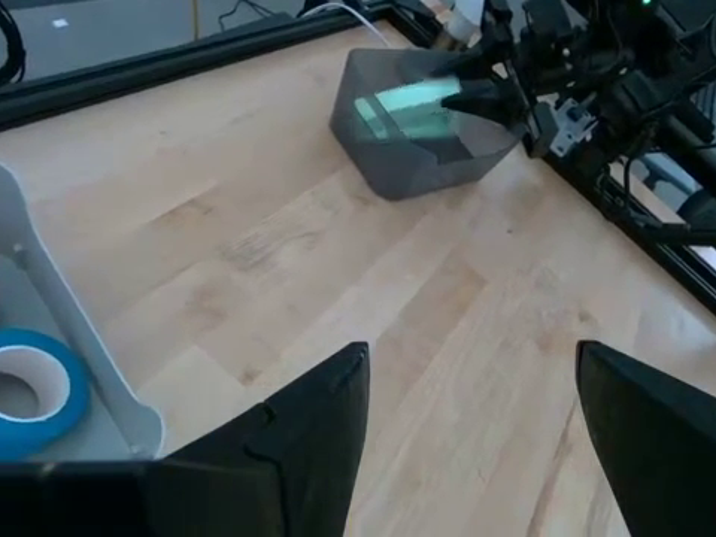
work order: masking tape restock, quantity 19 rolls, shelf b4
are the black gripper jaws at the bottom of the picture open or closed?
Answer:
they're open, with a wide gap between them.
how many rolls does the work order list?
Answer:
19 rolls
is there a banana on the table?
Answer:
no, there isn't one
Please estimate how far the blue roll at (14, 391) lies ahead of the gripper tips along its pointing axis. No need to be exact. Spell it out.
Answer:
Thirteen centimetres.
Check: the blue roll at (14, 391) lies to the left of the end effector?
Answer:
Yes.
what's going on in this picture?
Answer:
a wooden table seen from a gripper's camera, with a roll of blue tape in a grey tray on the left and another robot arm reaching into a dark grey bin that has a shiny green item in it.
